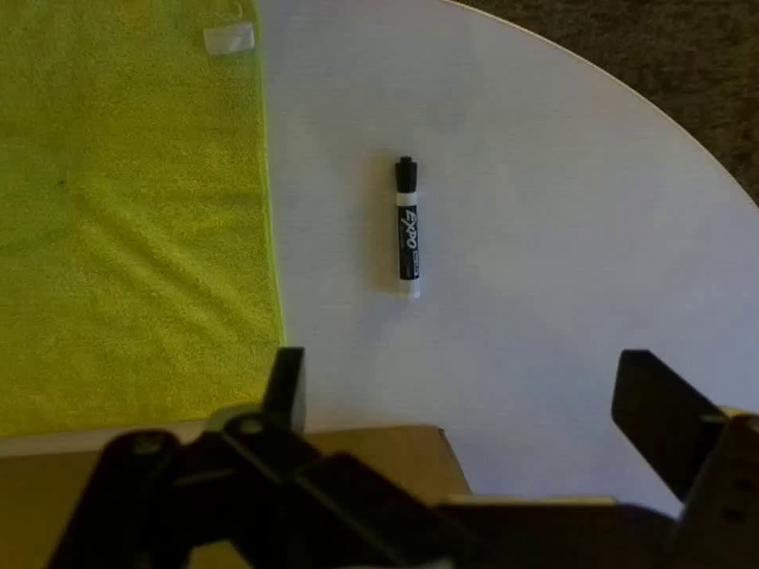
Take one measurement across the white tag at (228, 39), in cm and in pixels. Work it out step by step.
Real size ≈ 3.9 cm
Edge pixels: (204, 44), (254, 35)
Apparent size = sqrt((254 - 204)^2 + (44 - 35)^2) = 51 px
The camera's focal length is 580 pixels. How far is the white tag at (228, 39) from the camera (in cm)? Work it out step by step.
Distance = focal length * real size / apparent size = 580 * 3.9 / 51 = 44.4 cm
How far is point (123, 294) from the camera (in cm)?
49.4
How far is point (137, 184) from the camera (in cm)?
46.5
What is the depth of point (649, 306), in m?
0.55
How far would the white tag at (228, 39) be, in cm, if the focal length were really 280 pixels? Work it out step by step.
Distance = focal length * real size / apparent size = 280 * 3.9 / 51 = 21.4 cm
